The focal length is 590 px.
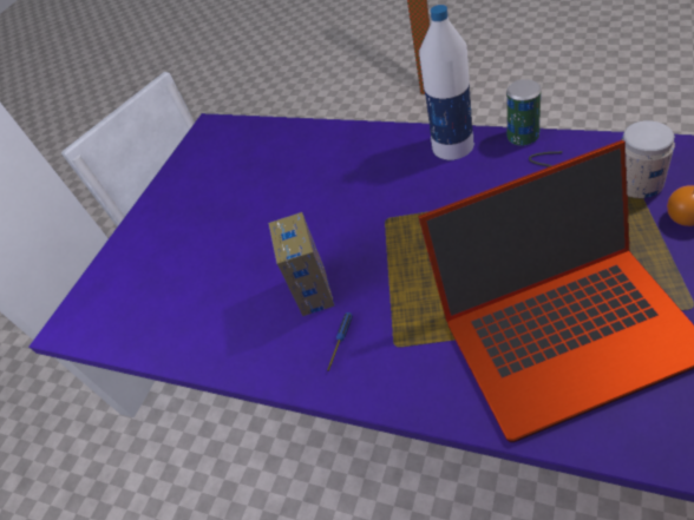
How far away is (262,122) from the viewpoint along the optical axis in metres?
1.460

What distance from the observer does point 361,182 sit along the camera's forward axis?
124.2cm

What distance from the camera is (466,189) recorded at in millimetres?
1162

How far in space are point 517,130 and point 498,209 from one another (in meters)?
0.374

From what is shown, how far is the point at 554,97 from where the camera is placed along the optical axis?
272.0 centimetres

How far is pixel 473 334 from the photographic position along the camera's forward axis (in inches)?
36.81

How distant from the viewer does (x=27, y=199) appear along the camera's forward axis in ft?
5.264

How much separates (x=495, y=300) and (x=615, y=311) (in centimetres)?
18.6

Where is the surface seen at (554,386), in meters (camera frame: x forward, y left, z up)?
(0.851, -0.304, -0.185)

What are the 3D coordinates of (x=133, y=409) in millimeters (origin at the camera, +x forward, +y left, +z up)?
(2095, 742, -524)

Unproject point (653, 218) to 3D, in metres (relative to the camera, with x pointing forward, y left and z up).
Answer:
(1.015, -0.542, 0.073)

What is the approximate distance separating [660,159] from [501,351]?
43.5 centimetres

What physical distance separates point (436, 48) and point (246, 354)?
2.094ft

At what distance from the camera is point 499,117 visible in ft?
8.897

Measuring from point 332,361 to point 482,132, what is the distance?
0.619 m

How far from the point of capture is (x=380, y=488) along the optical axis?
175.3cm

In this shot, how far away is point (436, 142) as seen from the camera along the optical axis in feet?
3.977
